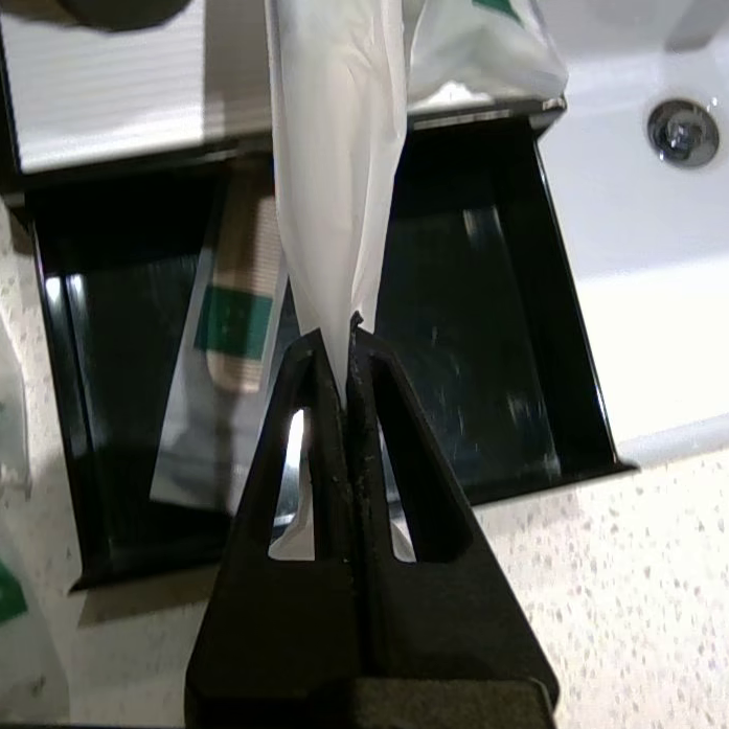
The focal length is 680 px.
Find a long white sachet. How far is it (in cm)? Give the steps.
Pixel: (333, 157)
Edge pixels: (276, 195), (392, 191)
Span in the image = √((392 - 276)² + (195 - 191)²) = 116 px
Actual span ≈ 2.3 cm
Distance = focal length · actual span / span in the image = 680 · 2.3 / 116 = 13.5 cm
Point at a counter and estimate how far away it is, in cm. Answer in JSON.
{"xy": [657, 586], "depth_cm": 29.4}
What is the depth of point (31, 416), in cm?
28.8
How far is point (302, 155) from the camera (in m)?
0.127
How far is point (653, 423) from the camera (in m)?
0.443
